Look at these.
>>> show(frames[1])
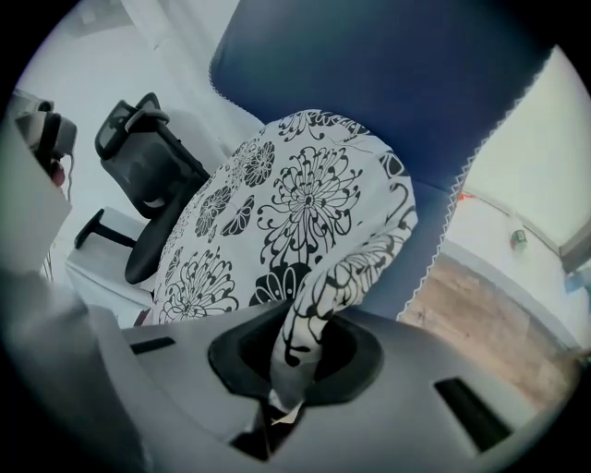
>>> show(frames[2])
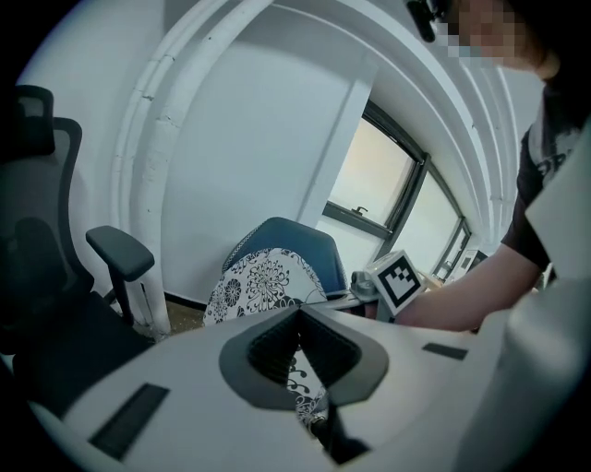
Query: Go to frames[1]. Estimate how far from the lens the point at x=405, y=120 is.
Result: Roughly 8.5 centimeters.
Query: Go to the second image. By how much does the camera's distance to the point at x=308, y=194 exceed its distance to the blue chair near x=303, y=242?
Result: Roughly 12.2 centimeters.
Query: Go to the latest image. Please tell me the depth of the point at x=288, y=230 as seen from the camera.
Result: Roughly 49.7 centimeters.
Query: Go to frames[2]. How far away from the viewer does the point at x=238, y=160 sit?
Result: Roughly 52.2 centimeters.
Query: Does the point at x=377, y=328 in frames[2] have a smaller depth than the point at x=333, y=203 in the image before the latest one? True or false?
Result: True.
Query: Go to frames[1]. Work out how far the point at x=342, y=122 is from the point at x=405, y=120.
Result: Roughly 6.7 centimeters.
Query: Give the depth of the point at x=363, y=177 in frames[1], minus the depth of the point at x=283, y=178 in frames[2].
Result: -48.2 centimeters.
